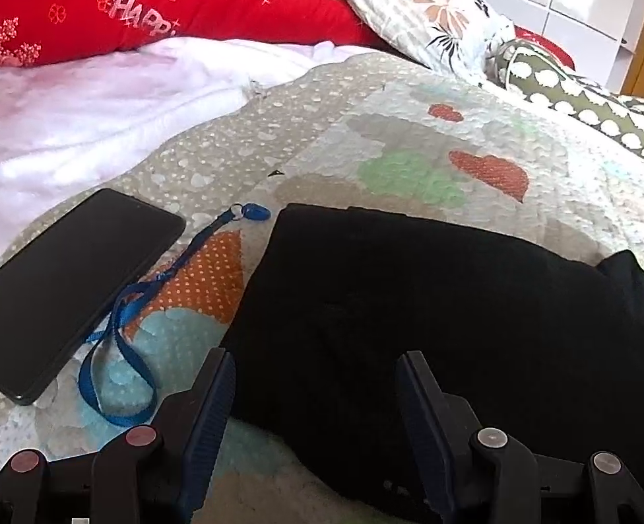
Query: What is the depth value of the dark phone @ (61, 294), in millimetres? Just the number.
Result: 185
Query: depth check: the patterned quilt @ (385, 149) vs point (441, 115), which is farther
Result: point (441, 115)
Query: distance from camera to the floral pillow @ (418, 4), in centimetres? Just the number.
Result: 59.7
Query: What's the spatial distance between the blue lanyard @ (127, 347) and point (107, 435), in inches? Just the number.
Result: 1.8
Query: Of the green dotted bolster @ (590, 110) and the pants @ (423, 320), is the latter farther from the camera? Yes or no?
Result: no
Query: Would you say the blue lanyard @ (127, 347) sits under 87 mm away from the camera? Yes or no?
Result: no
